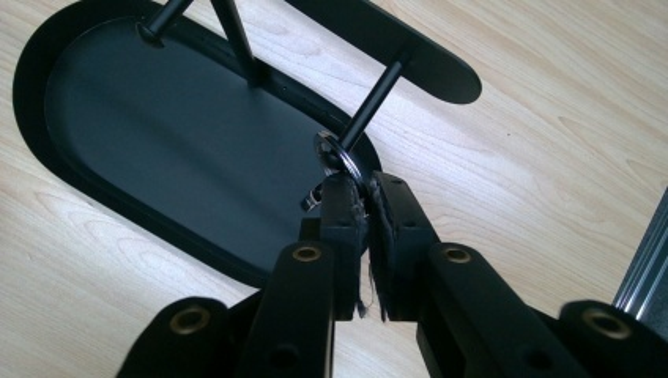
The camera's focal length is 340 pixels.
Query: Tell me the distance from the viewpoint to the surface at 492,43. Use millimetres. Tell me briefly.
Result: The camera is separated from the surface at 492,43 by 311 millimetres.
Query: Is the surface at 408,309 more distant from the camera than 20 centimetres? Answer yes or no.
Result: No
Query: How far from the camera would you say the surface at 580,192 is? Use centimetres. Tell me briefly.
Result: Along the camera's viewing axis, the surface at 580,192 is 31.1 centimetres out.
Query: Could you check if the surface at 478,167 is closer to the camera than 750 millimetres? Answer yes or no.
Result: Yes
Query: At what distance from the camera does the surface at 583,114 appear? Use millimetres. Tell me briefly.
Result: The z-distance from the camera to the surface at 583,114 is 314 millimetres.
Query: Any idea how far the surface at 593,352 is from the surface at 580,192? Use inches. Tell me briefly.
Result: The distance separating the surface at 593,352 and the surface at 580,192 is roughly 12.6 inches.
